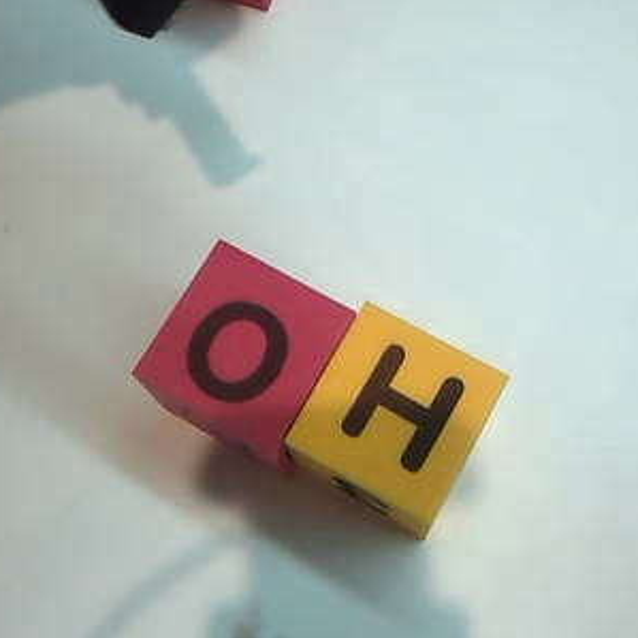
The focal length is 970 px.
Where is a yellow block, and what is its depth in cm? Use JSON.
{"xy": [400, 406], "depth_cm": 28.7}
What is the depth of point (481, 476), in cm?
33.0
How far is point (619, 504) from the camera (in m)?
0.327
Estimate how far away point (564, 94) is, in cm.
37.8
